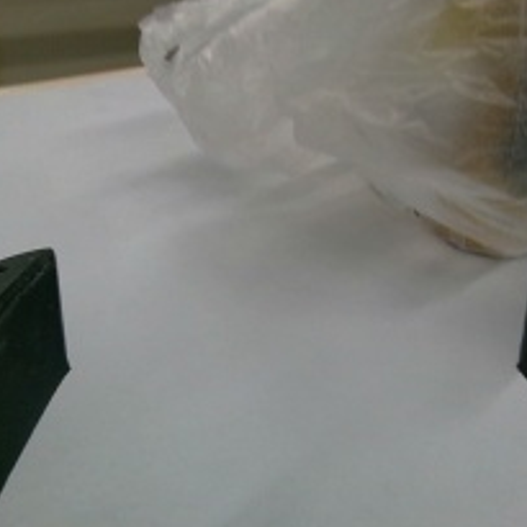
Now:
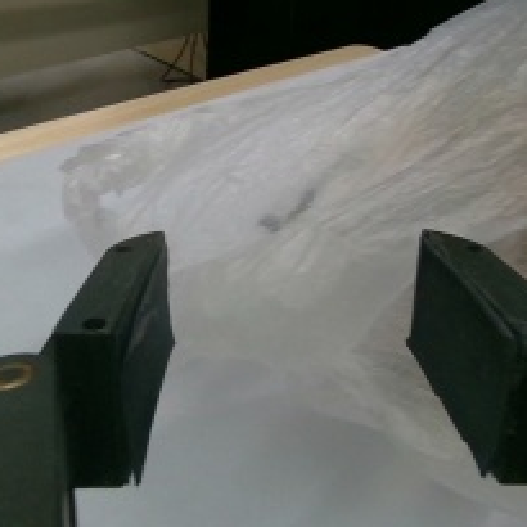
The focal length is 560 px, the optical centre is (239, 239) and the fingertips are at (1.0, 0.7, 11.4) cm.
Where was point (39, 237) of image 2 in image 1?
[126, 117]
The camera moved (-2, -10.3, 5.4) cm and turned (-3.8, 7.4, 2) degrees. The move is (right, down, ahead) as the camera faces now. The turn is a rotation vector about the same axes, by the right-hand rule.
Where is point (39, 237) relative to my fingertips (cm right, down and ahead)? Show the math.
Match in image 1: (126, 117)
Lens distortion: small
Corrected for the turn = (126, 117) rotated by (3.8, -7.4, -2) degrees = (40, 78)
Parallax in y = 78 - 237 = -159 px
Pixels from centre = 78 - 239 = -161 px
Depth = (focal length * move down - pixels from centre * move ahead) / parallax = (560 * (-10.3) - (-161) * 5.4) / (-159) = (-5768 - (-869.4)) / (-159) = -4898.6 / (-159) = 30.8 cm
Right of the camera = (x - centre x) * depth / focal length = (39 - 239) * 30.8 / 560 = -11.0 cm
Down from the camera = (y - centre y) * depth / focal length = (237 - 239) * 30.8 / 560 = -0.1 cm
From the fingertips = (right, down, depth) - fingertips = (-11.0, -0.1, 30.8) - (1.0, 0.7, 11.4) = (-12.0, -0.8, 19.4) cm
Between the fingers? no
